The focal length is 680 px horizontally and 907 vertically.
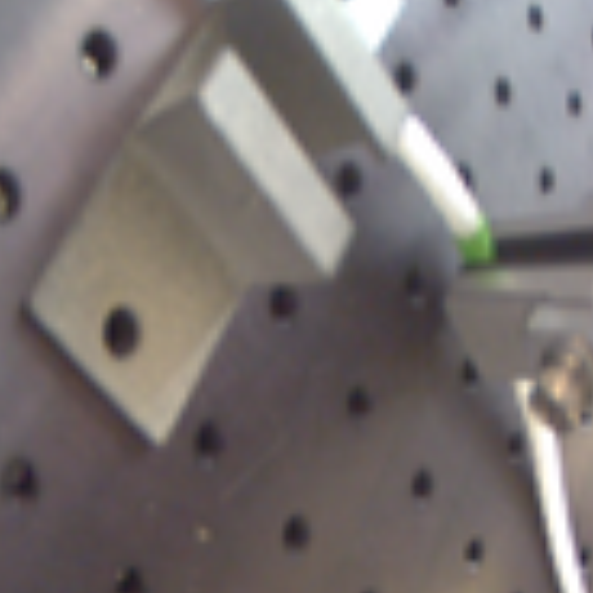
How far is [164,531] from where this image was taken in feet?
0.40

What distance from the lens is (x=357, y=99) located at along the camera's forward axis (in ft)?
0.35

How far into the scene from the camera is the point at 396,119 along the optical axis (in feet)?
0.37

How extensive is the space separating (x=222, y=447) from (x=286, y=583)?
0.03 m

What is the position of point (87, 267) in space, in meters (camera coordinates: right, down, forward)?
(-0.035, -0.004, 0.110)

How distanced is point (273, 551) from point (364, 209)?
5.8cm

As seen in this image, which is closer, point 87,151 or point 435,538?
point 87,151

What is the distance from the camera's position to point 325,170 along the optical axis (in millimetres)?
143

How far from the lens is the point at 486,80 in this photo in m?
0.17

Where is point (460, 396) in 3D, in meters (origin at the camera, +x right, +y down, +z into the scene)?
(0.041, 0.019, 0.165)

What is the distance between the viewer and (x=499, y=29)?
6.78 inches

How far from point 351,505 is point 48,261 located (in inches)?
2.98

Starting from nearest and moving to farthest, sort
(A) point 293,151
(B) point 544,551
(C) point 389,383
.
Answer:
(A) point 293,151
(C) point 389,383
(B) point 544,551

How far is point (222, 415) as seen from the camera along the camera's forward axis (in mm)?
128

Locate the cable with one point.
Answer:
[435, 170]

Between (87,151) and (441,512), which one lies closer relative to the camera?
(87,151)

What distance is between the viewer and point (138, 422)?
4.53 inches

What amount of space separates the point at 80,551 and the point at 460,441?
0.313ft
